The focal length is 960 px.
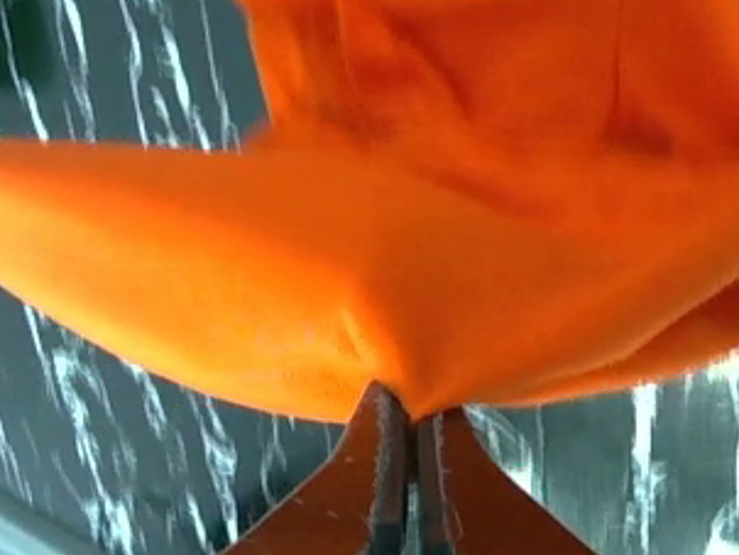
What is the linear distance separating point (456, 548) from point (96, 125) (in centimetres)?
43.0

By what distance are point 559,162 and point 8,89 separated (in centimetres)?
35.0

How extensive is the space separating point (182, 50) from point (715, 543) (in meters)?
0.289

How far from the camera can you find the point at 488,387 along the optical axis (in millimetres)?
156

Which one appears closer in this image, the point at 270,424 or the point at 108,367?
the point at 270,424

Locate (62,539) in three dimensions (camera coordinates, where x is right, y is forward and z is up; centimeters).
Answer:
(-22.8, 72.4, -19.5)

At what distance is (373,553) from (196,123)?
1.193 ft

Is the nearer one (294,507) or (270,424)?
(294,507)

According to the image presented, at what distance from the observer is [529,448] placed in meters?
0.370

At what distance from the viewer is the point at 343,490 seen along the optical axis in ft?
0.324

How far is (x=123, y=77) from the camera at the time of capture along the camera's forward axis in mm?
447

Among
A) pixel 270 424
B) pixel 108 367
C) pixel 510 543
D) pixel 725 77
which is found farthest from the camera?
pixel 108 367

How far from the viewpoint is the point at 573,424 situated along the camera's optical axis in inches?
13.81

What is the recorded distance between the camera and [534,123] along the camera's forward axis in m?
0.289

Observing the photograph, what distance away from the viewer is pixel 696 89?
0.259 metres

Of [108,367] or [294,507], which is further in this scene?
[108,367]

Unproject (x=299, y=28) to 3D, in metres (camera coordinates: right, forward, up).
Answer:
(-0.024, 0.337, 0.087)

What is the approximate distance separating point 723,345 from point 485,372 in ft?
0.403

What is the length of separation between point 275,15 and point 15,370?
0.405 m

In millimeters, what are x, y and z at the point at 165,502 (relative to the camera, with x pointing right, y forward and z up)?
(-124, 592, -138)

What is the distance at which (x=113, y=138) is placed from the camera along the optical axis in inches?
18.59

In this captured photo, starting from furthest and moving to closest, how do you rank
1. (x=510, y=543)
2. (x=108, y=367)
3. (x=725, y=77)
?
(x=108, y=367)
(x=725, y=77)
(x=510, y=543)

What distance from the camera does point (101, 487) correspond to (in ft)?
2.109
